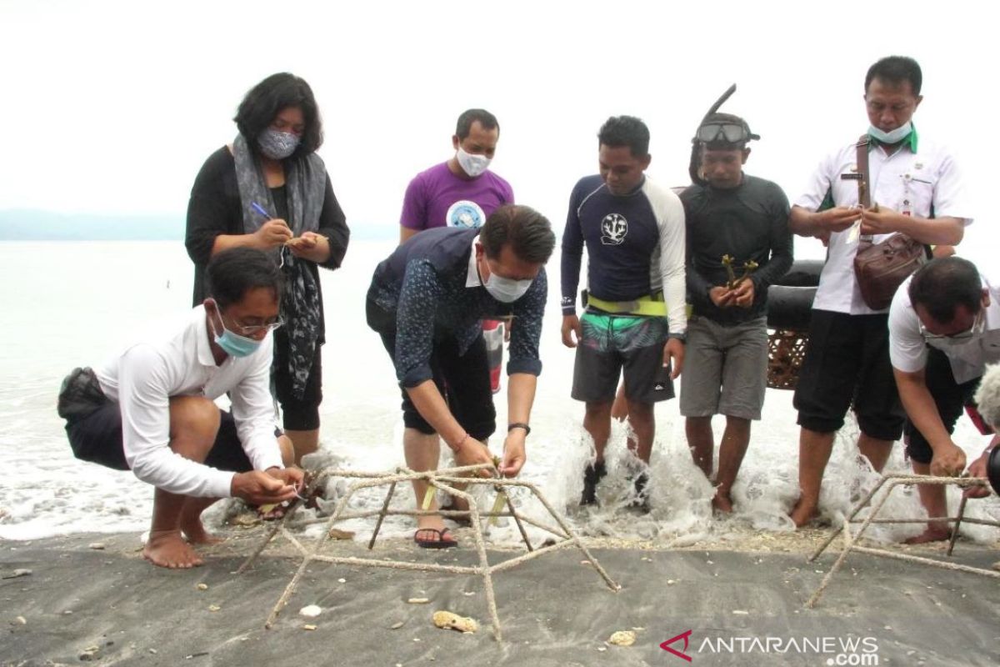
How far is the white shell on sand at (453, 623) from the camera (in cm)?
294.9
